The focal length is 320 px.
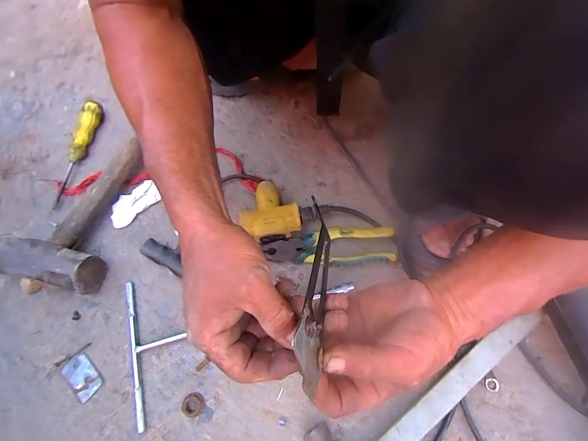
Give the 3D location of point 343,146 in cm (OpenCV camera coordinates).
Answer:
(8.1, -12.2, 52.8)

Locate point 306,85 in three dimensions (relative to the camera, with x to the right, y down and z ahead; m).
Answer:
(0.022, -0.237, 0.561)

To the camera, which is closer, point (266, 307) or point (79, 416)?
point (266, 307)

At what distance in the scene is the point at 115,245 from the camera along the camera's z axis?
473 mm

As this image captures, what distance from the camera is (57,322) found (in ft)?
1.413

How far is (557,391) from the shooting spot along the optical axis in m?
0.375

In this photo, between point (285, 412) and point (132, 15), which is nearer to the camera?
point (132, 15)

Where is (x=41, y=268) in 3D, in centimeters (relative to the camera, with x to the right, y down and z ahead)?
(-31.8, 6.1, 40.4)

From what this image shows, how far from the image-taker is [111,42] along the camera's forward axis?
0.282 m

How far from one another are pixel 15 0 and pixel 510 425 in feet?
4.121

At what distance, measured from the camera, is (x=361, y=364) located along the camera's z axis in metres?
0.227

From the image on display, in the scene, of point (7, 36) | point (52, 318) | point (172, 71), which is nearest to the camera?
point (172, 71)

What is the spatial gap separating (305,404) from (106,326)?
0.279 metres

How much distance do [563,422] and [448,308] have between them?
0.260 m

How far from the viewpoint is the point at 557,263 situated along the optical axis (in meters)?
0.252

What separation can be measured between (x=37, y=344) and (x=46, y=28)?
0.713 m

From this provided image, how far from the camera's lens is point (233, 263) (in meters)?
0.227

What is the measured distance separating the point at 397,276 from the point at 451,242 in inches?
3.24

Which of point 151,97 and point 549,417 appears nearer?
point 151,97

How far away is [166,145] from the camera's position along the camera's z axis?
0.877 ft

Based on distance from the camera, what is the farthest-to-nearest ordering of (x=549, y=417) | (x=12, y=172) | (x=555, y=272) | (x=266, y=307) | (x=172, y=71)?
(x=12, y=172)
(x=549, y=417)
(x=172, y=71)
(x=555, y=272)
(x=266, y=307)

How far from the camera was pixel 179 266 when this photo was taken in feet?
1.439

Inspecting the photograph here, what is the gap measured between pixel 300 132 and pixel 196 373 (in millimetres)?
392
